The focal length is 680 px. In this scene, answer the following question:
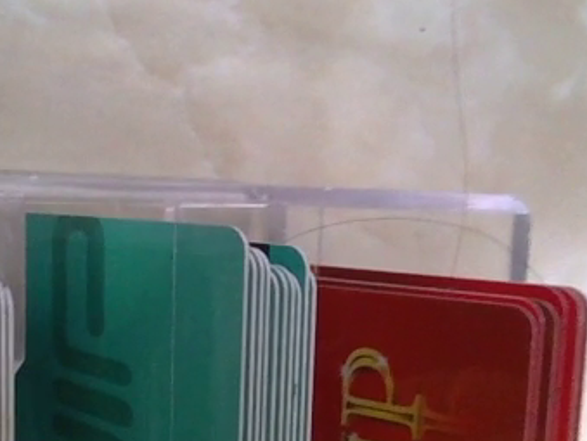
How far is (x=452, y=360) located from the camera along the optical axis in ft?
0.29

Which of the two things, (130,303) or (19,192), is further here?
(19,192)

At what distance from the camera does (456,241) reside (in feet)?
0.54

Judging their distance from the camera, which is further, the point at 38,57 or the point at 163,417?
the point at 38,57

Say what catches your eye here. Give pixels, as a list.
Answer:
- clear plastic tray (123, 196)

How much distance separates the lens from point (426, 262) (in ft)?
0.53

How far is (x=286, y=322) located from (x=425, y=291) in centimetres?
2.1

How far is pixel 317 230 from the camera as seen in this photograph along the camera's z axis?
0.15 meters

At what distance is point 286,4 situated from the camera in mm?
149

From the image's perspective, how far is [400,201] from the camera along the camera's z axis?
159 millimetres

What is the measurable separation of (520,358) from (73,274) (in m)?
0.06

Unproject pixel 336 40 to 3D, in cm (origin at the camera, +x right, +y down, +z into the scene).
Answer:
(0.9, -3.9, 15.3)

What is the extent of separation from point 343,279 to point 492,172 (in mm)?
82

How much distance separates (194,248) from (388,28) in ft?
0.30

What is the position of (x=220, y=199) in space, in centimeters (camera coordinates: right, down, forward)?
(-1.6, -0.4, 14.5)

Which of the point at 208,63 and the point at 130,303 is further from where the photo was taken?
the point at 208,63

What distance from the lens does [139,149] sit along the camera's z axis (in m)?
0.14

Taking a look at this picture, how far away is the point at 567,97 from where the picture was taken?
0.569 feet
